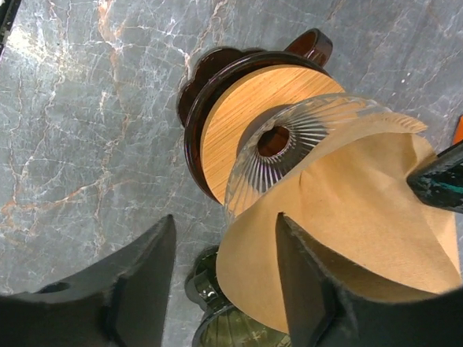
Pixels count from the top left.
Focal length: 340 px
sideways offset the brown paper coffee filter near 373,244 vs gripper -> Right: 6.6 cm
